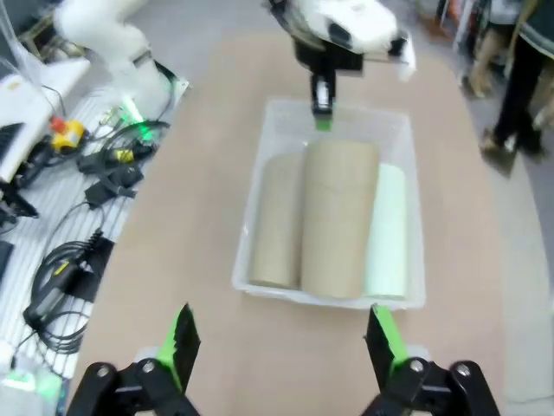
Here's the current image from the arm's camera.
Of point (544, 137) and point (219, 186), the one with the larger depth is point (544, 137).
Of point (422, 95) and point (212, 340), the one in front from the camera's view is point (212, 340).
In camera coordinates, point (455, 21) has a depth of 210.3 cm.
From where the picture was taken, point (16, 300) is about 52.2 cm away.
